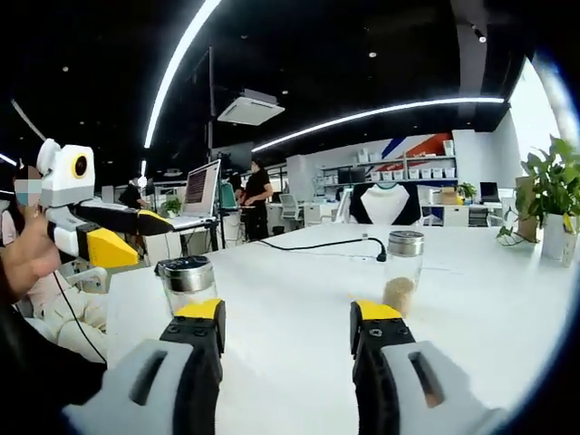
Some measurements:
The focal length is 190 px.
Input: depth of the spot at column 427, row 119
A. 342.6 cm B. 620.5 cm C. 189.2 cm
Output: A
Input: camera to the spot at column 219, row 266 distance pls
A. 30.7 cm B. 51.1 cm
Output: B
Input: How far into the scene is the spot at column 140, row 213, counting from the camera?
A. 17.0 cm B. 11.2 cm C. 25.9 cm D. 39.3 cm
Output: A
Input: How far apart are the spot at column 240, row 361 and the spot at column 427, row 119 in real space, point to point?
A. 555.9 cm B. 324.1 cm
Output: A
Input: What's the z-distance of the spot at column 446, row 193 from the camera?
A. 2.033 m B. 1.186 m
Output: A
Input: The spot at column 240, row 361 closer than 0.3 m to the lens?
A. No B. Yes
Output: B
